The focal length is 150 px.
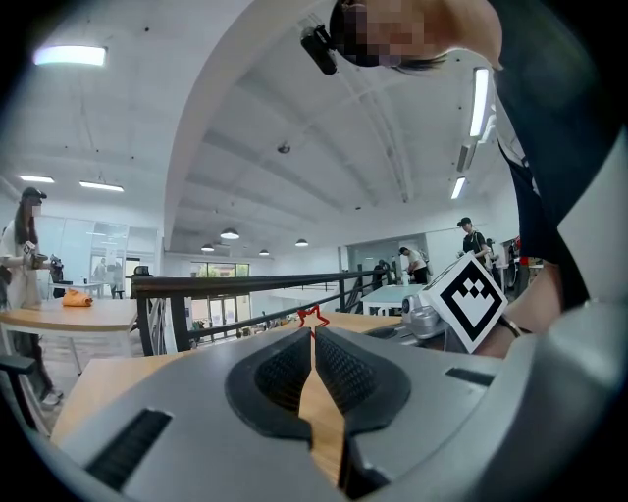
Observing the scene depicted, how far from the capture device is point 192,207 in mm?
4282

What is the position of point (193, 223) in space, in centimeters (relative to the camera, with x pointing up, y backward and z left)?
(126.3, -539.7, 526.1)

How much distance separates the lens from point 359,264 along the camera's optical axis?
635.9cm

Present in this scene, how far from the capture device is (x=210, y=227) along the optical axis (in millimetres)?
6026

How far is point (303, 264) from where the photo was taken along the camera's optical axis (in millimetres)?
7394

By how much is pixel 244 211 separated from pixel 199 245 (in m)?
3.152

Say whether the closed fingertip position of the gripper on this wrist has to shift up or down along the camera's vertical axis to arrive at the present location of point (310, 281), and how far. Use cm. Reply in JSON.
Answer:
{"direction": "down", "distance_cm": 18.9}

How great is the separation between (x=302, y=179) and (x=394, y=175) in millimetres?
2654

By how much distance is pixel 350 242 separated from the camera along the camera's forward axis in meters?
6.221

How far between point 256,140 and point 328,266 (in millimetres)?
5439

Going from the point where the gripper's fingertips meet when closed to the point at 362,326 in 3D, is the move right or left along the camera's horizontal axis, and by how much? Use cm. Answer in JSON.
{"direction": "right", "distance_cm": 25.3}

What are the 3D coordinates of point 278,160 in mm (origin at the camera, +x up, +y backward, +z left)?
(2316, -3340, 900)

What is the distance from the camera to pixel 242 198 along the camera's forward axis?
180.31 inches

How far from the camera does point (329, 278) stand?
4.595ft

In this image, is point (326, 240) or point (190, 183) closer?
point (190, 183)

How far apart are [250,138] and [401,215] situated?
5.437 m

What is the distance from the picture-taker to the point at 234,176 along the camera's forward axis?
3.662 meters

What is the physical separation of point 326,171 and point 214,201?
12.825 ft

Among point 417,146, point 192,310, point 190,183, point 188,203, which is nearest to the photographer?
point 417,146

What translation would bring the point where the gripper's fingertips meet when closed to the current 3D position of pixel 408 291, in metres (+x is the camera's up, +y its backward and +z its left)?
(-0.432, -1.475, -1.139)

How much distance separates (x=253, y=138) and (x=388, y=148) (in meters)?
2.848

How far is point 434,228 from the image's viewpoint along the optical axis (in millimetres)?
4423

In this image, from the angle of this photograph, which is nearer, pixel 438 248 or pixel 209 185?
pixel 209 185

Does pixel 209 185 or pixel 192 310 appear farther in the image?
pixel 192 310

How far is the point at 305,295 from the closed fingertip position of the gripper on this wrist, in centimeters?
784.0

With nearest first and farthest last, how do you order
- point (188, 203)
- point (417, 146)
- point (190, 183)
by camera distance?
1. point (417, 146)
2. point (190, 183)
3. point (188, 203)

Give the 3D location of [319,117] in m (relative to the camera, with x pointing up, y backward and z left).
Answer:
(2.462, -2.149, -0.100)
